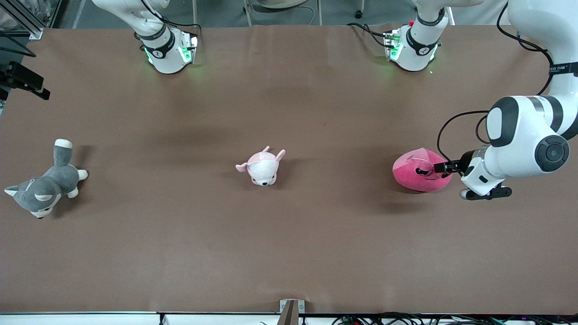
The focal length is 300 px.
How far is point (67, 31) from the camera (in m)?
1.381
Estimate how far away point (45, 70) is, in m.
1.311
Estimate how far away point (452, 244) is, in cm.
102.1
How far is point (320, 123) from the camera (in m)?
1.198
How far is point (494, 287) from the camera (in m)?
0.971
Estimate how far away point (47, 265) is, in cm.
102.0
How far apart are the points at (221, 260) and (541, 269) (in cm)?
107.0
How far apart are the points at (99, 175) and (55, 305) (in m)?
0.448
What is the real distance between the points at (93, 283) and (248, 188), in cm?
60.0
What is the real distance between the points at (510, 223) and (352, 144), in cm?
61.0
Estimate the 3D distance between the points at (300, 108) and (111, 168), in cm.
77.5
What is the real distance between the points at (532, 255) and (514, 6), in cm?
83.1
